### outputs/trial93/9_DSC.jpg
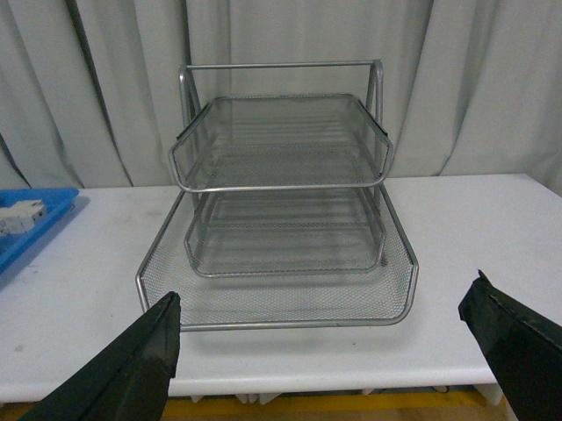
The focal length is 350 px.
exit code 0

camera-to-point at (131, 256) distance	55.5 cm
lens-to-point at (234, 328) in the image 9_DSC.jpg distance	31.4 cm
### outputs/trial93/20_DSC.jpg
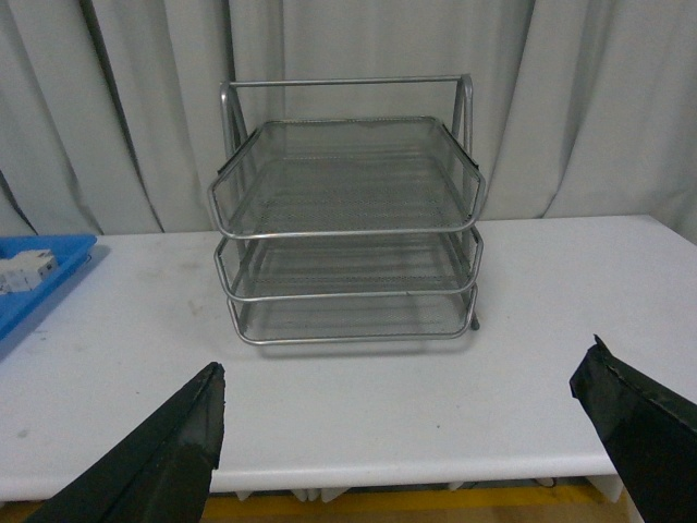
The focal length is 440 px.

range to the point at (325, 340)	47.5 cm
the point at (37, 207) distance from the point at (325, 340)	58.4 cm
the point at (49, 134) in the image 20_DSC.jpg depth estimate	65.4 cm
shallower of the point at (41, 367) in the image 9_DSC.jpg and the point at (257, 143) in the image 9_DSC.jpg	the point at (41, 367) in the image 9_DSC.jpg
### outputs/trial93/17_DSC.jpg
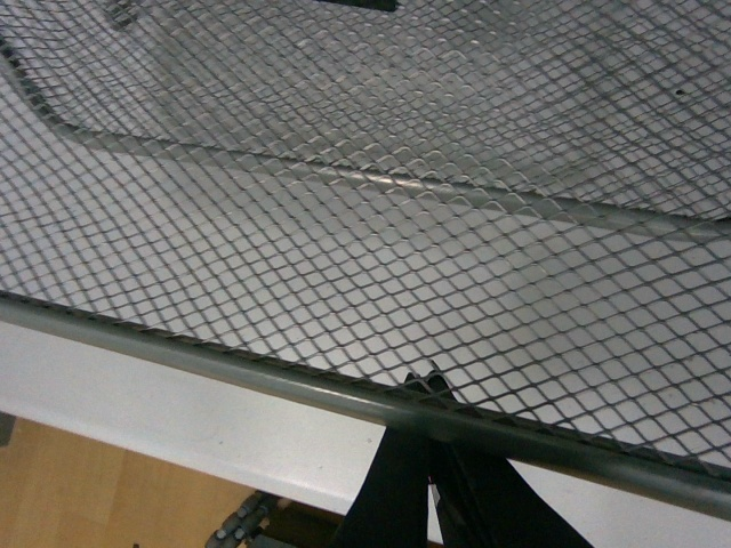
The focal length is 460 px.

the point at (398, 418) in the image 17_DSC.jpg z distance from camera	7.6 cm
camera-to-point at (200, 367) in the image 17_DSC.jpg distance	7.6 cm
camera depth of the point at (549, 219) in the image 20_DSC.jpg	75.8 cm
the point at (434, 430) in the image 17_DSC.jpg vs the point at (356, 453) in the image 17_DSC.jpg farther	the point at (356, 453) in the image 17_DSC.jpg
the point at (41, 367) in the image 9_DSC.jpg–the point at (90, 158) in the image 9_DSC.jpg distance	45.4 cm
